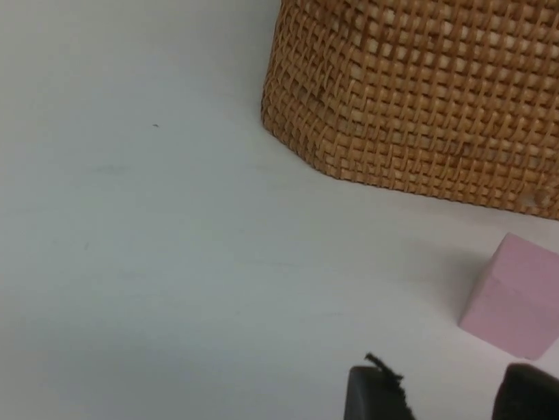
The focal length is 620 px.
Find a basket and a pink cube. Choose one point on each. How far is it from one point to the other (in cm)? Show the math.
Basket: at (454, 96), depth ≈ 29.8 cm
Pink cube: at (522, 295), depth ≈ 25.3 cm
Difference across the image ≈ 9.3 cm
Depth difference = 29.8 − 25.3 = 4.5 cm
Total distance = √(difference across the image² + depth difference²) = √(9.3² + 4.5²) = 10.3 cm
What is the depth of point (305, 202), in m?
0.32
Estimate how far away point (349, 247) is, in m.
0.30
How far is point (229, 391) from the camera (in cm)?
23.6
